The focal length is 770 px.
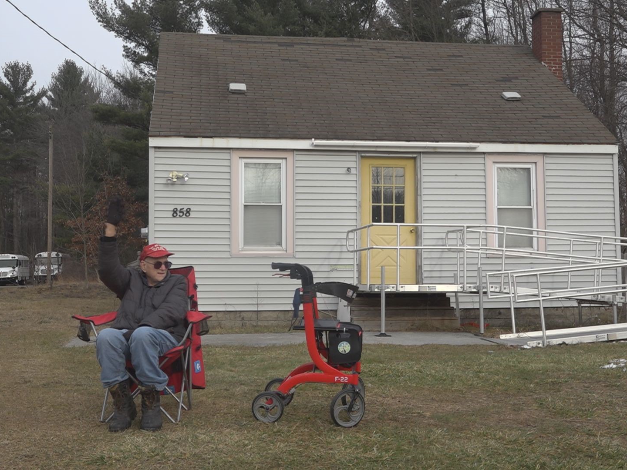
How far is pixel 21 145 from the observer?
156 feet

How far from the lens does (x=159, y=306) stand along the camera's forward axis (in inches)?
220

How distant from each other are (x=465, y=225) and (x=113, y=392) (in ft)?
24.4

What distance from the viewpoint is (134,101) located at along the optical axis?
37.4 m

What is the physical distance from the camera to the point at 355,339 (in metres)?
5.33

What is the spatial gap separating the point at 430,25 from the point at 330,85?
14.9 m

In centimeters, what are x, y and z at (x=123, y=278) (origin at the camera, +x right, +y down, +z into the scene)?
(-138, 32, 560)

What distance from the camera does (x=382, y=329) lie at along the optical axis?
1088 cm

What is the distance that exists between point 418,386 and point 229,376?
1.81 metres

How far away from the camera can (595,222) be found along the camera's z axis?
13.2 metres

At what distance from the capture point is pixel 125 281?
18.6 ft

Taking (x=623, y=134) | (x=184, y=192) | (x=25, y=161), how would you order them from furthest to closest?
(x=25, y=161)
(x=623, y=134)
(x=184, y=192)

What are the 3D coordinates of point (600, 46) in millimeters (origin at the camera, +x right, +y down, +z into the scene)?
(8762, -5759, 23389)

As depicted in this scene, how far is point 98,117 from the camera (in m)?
31.4

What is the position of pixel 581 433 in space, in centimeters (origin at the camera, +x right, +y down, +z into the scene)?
(173, 128, 495)

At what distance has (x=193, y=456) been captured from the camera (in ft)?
14.9

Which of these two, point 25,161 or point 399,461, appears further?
point 25,161

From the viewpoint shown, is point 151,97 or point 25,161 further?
point 25,161

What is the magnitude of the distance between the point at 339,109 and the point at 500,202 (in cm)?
322

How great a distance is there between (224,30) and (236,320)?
1895 centimetres

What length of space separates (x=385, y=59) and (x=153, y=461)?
1273 cm

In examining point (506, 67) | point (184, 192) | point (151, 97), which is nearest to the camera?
point (184, 192)
